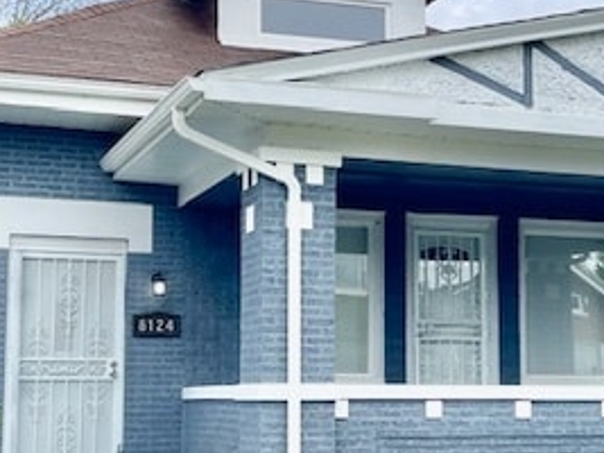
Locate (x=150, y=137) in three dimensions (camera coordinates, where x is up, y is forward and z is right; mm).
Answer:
(603, 8209, -1024)

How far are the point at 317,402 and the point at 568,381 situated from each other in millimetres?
4076

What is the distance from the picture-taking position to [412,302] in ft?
34.0

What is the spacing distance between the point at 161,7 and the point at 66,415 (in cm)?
391

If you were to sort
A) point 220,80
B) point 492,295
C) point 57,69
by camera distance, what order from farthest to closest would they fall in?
point 492,295 > point 57,69 > point 220,80

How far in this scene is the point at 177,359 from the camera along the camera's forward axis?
9547mm

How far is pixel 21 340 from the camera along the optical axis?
30.7ft

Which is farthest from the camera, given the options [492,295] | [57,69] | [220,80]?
[492,295]

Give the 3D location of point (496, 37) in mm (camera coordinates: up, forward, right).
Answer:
(1241, 7860, 1281)

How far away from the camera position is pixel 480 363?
1054 centimetres

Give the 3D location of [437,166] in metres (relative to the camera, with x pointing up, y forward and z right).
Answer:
(0.41, 8.17, 0.93)

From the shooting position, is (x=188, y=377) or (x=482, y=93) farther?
(x=188, y=377)

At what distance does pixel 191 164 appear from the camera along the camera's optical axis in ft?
28.9

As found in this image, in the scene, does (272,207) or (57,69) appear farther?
(57,69)

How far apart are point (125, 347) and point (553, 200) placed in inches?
159

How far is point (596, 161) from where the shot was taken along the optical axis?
27.7 ft

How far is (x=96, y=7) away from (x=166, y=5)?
2.22ft

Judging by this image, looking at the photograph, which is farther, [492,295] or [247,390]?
[492,295]

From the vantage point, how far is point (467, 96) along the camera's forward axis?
7.81 metres

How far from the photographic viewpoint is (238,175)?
814 cm

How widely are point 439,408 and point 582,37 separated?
271 centimetres

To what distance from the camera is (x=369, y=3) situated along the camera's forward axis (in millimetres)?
11321

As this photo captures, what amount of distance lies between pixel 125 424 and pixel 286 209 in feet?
9.09
